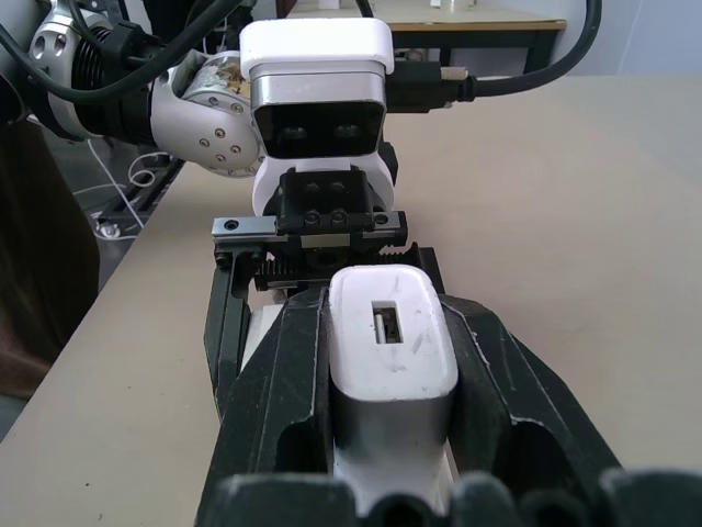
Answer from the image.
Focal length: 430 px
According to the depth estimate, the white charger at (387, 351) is 0.075 m from the camera.
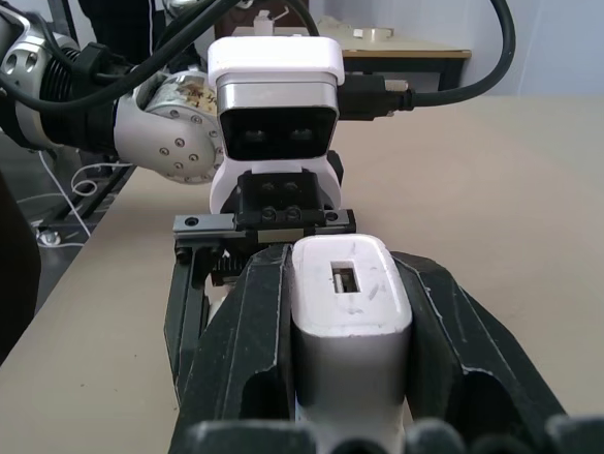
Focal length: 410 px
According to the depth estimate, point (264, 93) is 0.139 m from the camera.
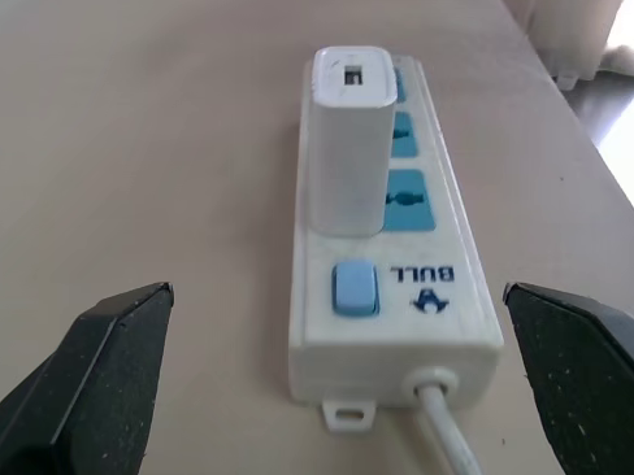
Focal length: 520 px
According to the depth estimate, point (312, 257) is 0.151 m from the camera.
